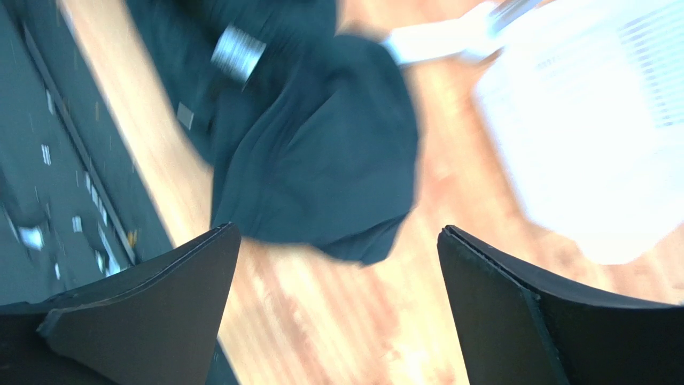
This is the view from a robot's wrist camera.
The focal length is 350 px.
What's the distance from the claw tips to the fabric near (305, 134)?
160 millimetres
